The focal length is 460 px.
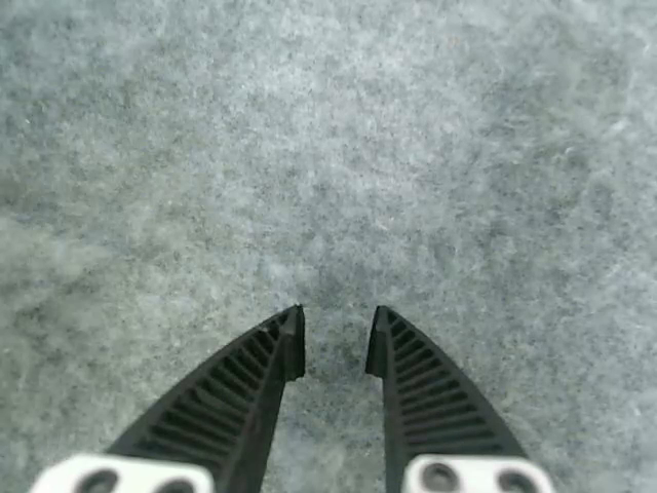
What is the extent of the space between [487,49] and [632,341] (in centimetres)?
12.0

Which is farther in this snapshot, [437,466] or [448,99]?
[448,99]

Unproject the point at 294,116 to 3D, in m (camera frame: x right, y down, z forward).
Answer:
(-0.017, -0.049, 0.174)

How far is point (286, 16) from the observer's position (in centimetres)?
18.1

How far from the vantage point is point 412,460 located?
8.0 cm

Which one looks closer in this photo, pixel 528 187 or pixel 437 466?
pixel 437 466

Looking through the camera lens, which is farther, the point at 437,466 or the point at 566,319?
the point at 566,319

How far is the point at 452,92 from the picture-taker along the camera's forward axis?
0.177 m

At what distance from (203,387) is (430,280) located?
0.092m

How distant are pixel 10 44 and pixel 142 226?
0.294 ft

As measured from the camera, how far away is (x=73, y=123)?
170mm

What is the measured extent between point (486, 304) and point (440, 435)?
86mm

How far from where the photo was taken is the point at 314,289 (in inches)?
6.44

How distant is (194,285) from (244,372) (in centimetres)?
6.5

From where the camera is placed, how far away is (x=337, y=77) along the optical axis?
0.580 ft

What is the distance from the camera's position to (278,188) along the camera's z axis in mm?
169

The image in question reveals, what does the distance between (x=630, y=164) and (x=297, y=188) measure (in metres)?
0.125

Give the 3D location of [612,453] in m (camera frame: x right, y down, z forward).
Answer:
(0.093, 0.070, 0.158)

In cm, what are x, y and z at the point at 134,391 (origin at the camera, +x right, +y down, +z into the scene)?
(-6.8, 4.8, 15.5)

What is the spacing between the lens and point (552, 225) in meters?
0.169

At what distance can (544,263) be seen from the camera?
0.548ft
